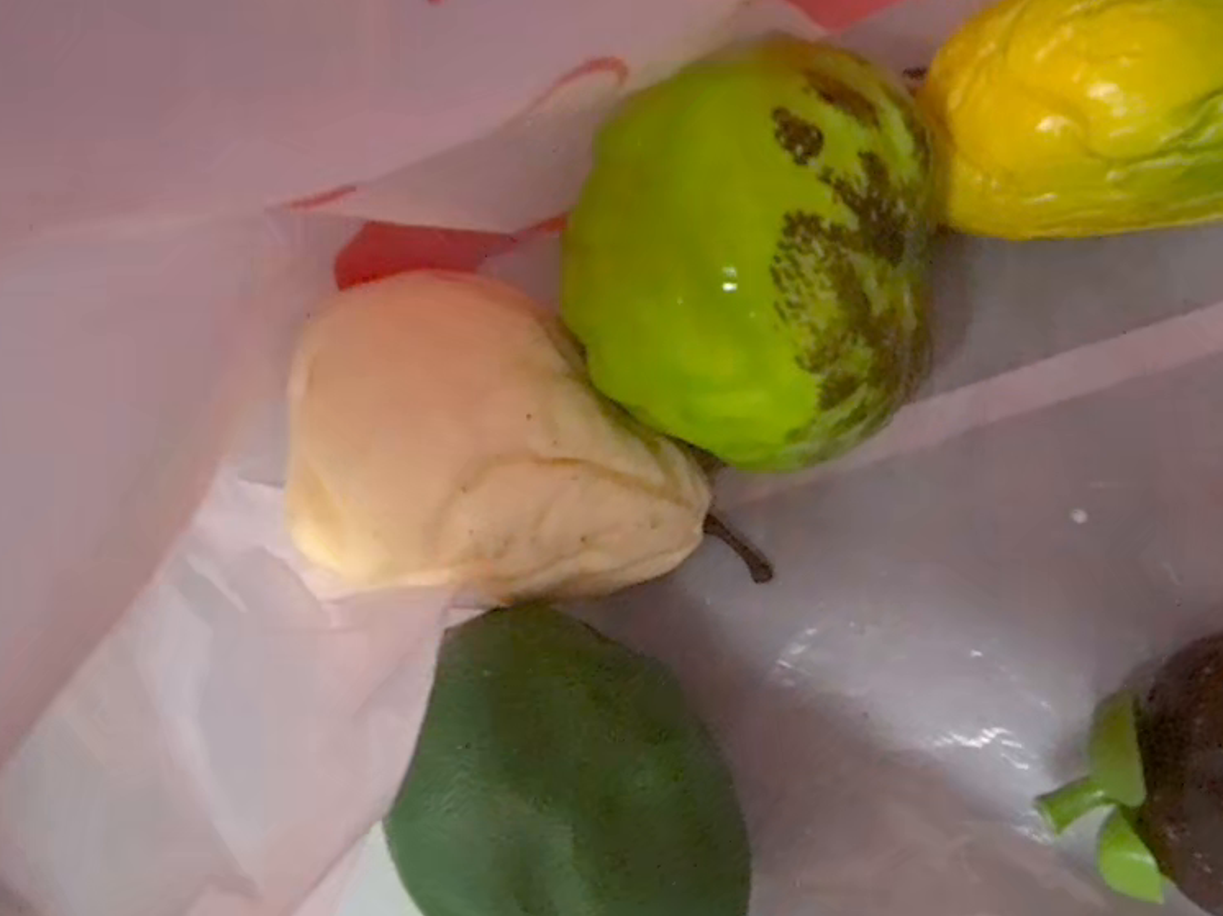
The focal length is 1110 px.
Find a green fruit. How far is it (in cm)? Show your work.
Location: (564, 825)
Edge pixels: (411, 760), (748, 870)
Size in the image = √((748 - 411)² + (870 - 760)²) = 354 px
Real size ≈ 6.7 cm
Distance = focal length · real size / size in the image = 1110 · 6.7 / 354 = 21.0 cm
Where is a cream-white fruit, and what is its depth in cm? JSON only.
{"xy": [466, 469], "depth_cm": 21.2}
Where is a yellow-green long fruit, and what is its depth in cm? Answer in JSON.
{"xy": [1187, 81], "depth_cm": 19.7}
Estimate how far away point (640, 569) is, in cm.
24.8
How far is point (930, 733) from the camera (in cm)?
25.1
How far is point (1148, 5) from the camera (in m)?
0.196
